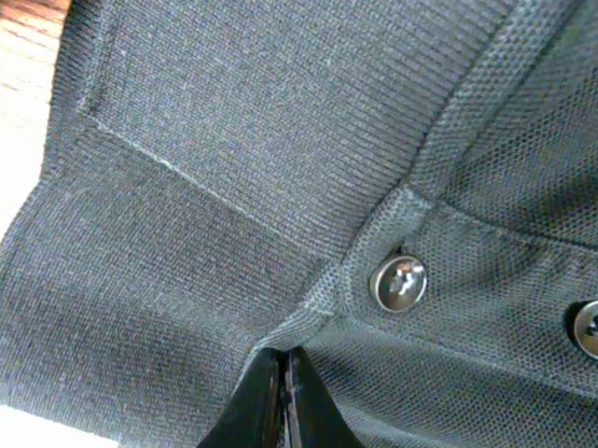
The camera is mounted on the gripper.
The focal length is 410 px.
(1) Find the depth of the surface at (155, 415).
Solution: approx. 9.1 cm
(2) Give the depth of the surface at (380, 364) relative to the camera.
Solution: approx. 8.8 cm
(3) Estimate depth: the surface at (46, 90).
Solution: approx. 9.1 cm
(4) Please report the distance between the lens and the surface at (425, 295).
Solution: approx. 8.2 cm
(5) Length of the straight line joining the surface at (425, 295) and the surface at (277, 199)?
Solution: approx. 3.5 cm
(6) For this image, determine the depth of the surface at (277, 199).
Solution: approx. 8.0 cm
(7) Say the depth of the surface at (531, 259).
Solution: approx. 7.8 cm
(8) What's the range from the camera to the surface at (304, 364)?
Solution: approx. 8.2 cm
